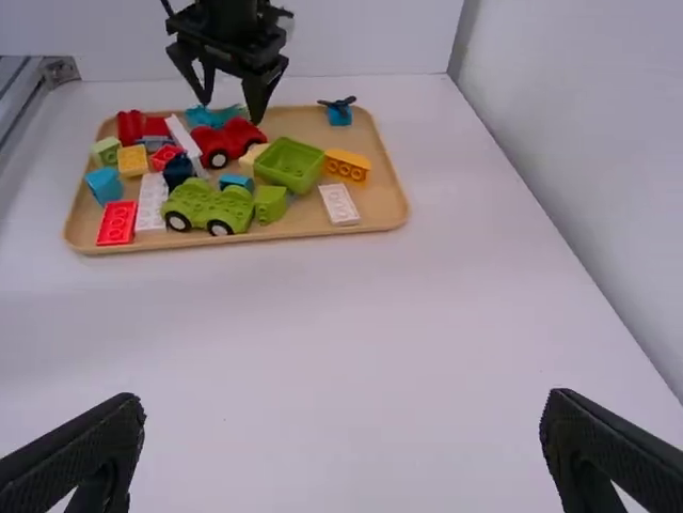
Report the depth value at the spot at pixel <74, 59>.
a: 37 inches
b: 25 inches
b
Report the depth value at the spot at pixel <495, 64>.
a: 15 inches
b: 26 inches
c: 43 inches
b
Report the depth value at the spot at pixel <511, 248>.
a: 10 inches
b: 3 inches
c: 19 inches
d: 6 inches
c
